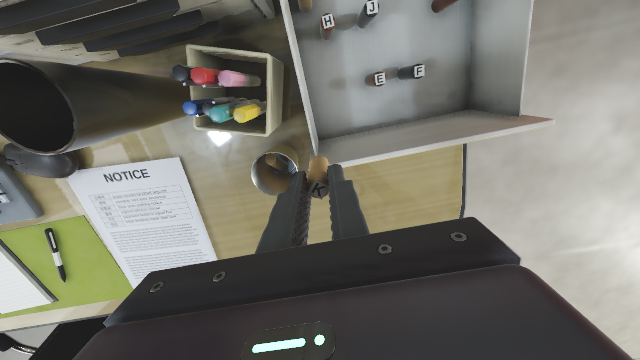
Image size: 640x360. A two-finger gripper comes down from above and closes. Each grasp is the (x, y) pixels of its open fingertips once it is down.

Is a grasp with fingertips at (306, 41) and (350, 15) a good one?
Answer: Yes

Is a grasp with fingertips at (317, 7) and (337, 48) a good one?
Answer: Yes

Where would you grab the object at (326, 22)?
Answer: [[312, 27], [342, 29]]

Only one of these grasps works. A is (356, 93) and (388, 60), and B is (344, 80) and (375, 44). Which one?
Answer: A

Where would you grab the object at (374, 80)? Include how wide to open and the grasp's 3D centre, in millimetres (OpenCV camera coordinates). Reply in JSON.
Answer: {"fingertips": [[373, 94], [374, 63]], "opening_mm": 39, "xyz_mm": [74, -138, 316]}

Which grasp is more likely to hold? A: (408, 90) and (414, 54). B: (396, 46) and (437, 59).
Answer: A

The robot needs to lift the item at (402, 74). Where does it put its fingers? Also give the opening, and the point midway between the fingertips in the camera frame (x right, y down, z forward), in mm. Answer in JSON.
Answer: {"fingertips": [[409, 87], [410, 56]], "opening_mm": 38, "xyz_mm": [122, -146, 312]}

